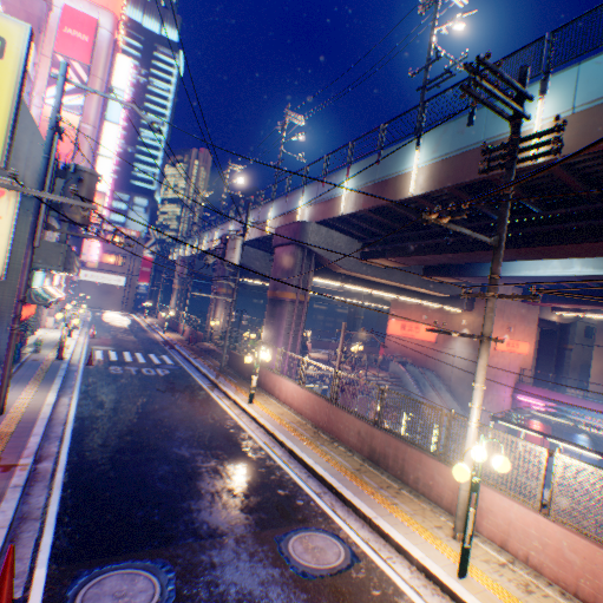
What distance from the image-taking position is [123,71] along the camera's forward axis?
3900 centimetres

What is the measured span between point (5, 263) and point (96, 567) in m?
11.6

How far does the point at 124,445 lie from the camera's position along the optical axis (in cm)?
1055

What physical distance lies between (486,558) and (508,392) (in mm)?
27321

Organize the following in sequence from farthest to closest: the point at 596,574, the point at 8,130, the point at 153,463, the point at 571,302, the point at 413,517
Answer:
1. the point at 571,302
2. the point at 153,463
3. the point at 413,517
4. the point at 8,130
5. the point at 596,574

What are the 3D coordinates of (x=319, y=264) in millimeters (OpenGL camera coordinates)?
(1202, 2297, -23631)

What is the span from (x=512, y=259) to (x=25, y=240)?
20980 millimetres

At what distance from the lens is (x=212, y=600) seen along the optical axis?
553 centimetres

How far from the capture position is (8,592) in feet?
16.2

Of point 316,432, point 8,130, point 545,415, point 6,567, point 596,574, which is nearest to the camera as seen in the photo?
point 6,567

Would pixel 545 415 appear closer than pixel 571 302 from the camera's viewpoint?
Yes

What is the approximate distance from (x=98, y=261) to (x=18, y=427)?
4531cm

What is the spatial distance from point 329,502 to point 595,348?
4868 centimetres

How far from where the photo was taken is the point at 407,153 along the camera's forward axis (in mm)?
15337

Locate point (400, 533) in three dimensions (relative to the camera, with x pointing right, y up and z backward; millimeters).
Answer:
(2011, -4658, -7412)

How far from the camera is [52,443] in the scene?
33.1 feet

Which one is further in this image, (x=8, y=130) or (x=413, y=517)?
(x=413, y=517)

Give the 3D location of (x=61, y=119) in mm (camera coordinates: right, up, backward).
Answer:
(-6532, 5006, -10981)

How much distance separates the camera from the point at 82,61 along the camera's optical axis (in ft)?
116

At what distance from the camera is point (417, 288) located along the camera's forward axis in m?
25.8

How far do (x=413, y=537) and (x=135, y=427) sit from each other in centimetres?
866

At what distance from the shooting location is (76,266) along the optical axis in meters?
25.4

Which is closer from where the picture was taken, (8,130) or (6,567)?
(6,567)
